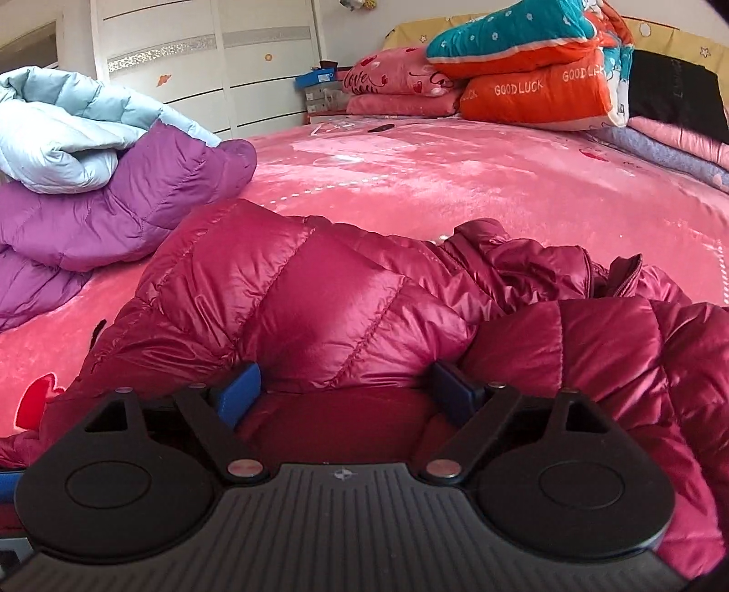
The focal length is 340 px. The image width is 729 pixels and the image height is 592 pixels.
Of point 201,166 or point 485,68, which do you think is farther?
point 485,68

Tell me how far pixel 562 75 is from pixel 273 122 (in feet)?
6.201

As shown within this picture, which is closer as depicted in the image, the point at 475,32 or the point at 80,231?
the point at 80,231

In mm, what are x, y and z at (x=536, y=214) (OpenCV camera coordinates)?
(200, -89, 327)

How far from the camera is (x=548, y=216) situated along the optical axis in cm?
32.1

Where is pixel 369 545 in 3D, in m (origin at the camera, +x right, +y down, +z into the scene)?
(0.002, 0.039, 0.043)

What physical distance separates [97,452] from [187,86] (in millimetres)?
2256

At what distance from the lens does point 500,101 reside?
0.804 m

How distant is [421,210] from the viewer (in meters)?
0.346

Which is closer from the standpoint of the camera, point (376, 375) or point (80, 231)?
point (376, 375)

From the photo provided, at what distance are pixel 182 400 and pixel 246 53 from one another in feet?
7.820

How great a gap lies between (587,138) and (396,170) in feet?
2.246

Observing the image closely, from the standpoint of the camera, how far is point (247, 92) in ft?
6.029

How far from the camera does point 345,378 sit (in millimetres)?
132

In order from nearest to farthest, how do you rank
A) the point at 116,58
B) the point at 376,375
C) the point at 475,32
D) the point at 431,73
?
the point at 376,375, the point at 475,32, the point at 431,73, the point at 116,58

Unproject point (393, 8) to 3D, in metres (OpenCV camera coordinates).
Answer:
(0.222, -1.633, 1.398)

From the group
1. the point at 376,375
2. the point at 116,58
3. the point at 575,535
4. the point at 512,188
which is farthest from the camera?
the point at 116,58

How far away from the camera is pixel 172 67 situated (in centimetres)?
148.8

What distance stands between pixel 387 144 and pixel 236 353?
64.8 centimetres

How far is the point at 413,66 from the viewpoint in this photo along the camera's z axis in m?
1.011

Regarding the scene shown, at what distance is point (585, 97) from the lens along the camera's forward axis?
0.569m

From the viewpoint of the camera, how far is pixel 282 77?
1.928 meters

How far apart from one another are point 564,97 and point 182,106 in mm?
1999
